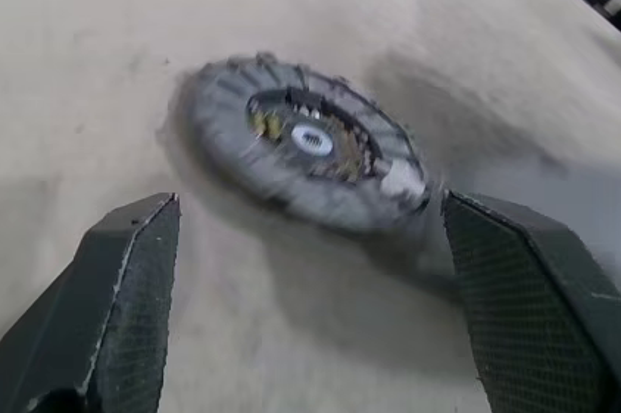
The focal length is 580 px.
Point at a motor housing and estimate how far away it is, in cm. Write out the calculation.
Pixel: (308, 143)
Edges: (191, 84), (427, 201)
Span in the image = √((427 - 191)² + (201 - 84)²) = 263 px
Actual span ≈ 8.6 cm
Distance = focal length · actual span / span in the image = 580 · 8.6 / 263 = 19.0 cm
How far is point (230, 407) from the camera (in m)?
0.124
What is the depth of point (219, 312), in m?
0.139
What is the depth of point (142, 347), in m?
0.081
